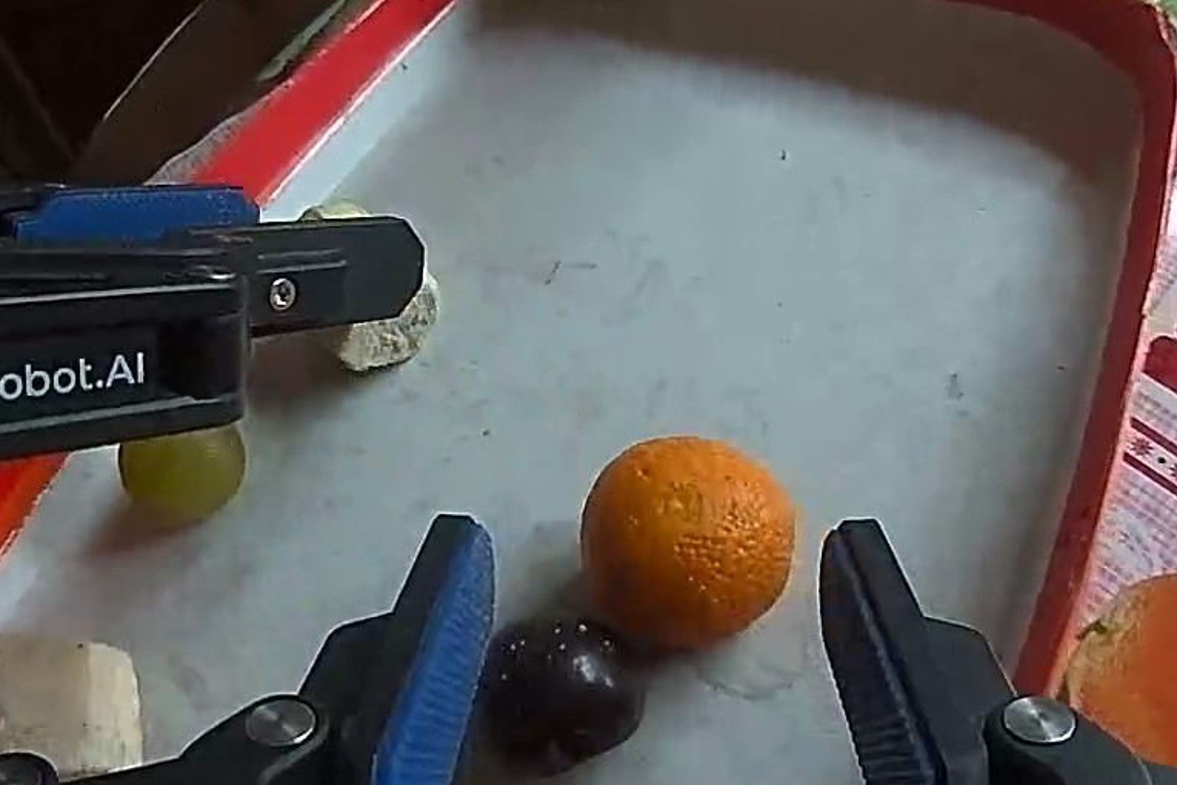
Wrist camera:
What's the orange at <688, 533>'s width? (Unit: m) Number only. 0.034
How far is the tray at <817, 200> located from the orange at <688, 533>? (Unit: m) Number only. 0.100
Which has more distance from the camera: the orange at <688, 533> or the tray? tray
